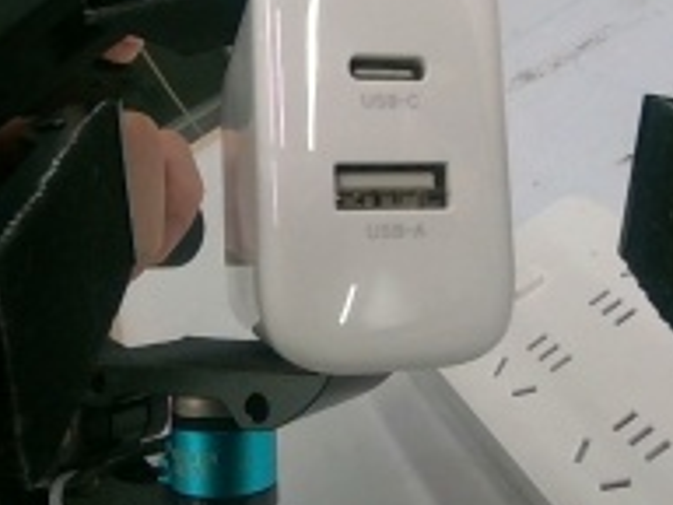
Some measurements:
Find the distance between the white charger at [373, 149] and the camera. No need to be exact.
Answer: 0.08 meters
distance from the white power strip at [611, 436] to point [457, 120]? No need to be exact.
Answer: 0.15 meters
Is point [376, 222] at a shallower depth than the white power strip at [611, 436]?
Answer: yes
Could you estimate how far point [653, 464] is from the camera? No need to be exact.
Answer: 0.20 meters
depth from camera for point [8, 36]
No need to be exact.
Answer: 0.12 meters
How far is point [317, 212] away from point [285, 313]? No need to be exact.
Answer: 0.01 meters
Range to point [317, 212]? No need to be exact.
Answer: 0.08 meters
